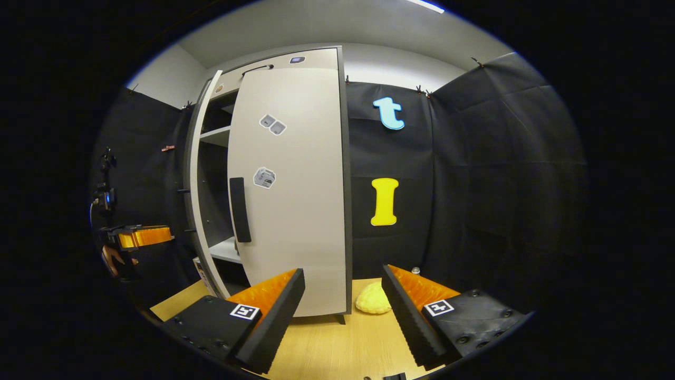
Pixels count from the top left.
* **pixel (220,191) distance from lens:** 57 cm.
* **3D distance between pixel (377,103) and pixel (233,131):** 90 cm.
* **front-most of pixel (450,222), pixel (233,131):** Pixel (233,131).
